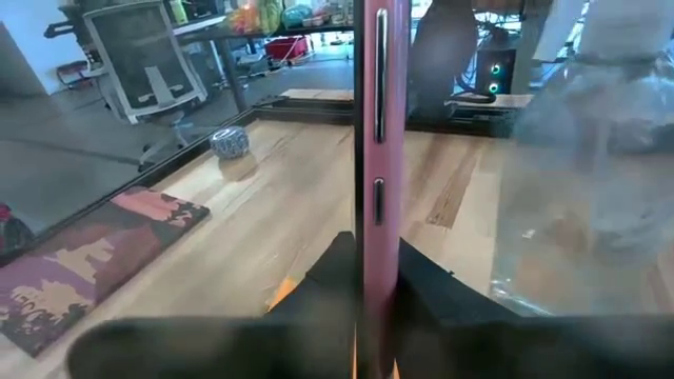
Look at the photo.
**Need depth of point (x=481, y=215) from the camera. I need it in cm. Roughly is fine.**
It's 39 cm away.

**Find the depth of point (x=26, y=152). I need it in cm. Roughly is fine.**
About 311 cm from the camera.

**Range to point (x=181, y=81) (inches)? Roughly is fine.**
About 106 in.

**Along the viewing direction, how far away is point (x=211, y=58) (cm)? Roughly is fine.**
Somewhere near 338 cm.

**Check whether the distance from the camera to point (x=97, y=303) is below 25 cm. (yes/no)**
No.

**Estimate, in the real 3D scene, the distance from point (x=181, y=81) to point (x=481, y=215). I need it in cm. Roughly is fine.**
They're about 286 cm apart.

